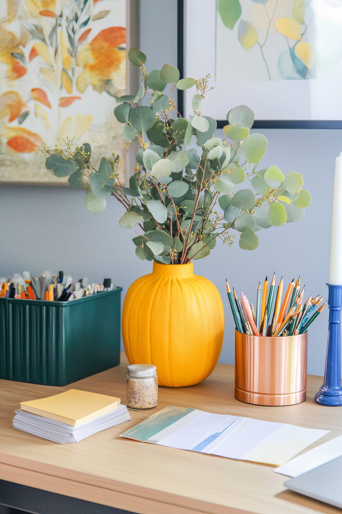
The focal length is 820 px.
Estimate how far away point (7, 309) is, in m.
1.220
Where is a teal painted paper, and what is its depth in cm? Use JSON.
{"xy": [156, 423], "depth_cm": 103.1}
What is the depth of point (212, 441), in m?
0.980
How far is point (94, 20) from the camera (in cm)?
138.0
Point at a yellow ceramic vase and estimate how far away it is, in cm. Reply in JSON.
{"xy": [173, 323], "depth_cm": 114.0}
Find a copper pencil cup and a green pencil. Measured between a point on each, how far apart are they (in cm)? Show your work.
Copper pencil cup: at (271, 369), depth ≈ 109.2 cm
Green pencil: at (234, 309), depth ≈ 113.1 cm
Offset in the image plane ≈ 9.0 cm
Depth offset = 113.1 - 109.2 = 3.9 cm
Straight-line distance = sqrt(offset in the image plane^2 + depth offset^2) = sqrt(9.0^2 + 3.9^2) = 9.8 cm
